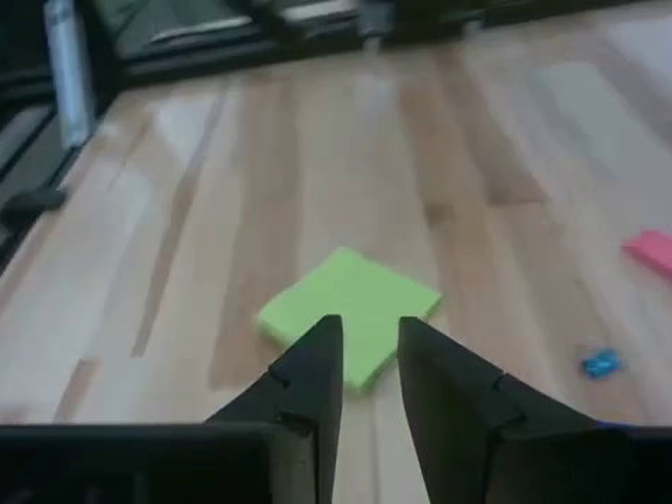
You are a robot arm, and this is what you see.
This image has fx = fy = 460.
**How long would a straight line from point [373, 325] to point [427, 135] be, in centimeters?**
Straight line: 19.8 centimeters.

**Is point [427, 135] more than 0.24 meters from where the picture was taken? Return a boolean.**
true

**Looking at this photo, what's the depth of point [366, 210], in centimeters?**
32.3 centimeters.

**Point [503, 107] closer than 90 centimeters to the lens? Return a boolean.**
true

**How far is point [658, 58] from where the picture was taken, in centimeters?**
Estimated at 40.2 centimeters.

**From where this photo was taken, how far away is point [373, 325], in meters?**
Its depth is about 0.244 meters.

